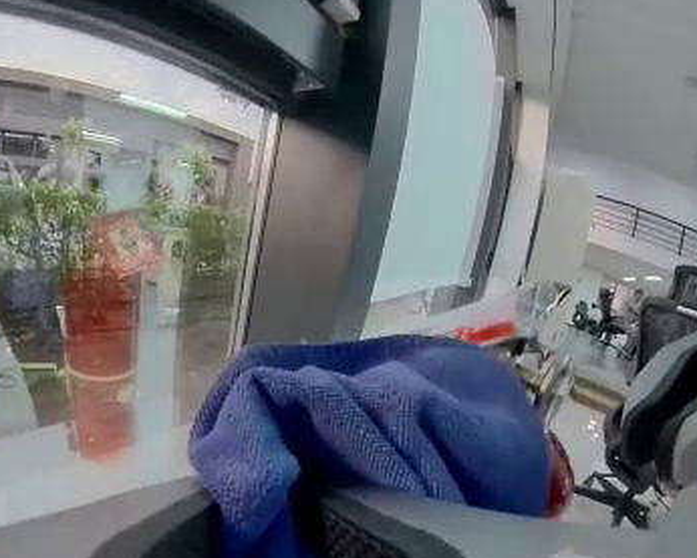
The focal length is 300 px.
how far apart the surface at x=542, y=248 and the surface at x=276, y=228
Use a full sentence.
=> The vector from the surface at x=542, y=248 to the surface at x=276, y=228 has a length of 2.690 metres.
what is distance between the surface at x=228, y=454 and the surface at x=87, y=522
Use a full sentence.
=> The surface at x=228, y=454 and the surface at x=87, y=522 are 0.043 metres apart.
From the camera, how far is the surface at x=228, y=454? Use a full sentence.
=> Along the camera's viewing axis, the surface at x=228, y=454 is 0.075 metres out.
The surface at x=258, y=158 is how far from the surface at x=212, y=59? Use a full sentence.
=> The surface at x=212, y=59 and the surface at x=258, y=158 are 0.116 metres apart.
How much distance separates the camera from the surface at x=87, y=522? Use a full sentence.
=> The estimated depth of the surface at x=87, y=522 from the camera is 0.039 metres.
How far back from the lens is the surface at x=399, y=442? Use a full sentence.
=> The distance between the lens and the surface at x=399, y=442 is 0.089 metres.
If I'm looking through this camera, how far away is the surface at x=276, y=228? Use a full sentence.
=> Measured from the camera, the surface at x=276, y=228 is 0.315 metres away.
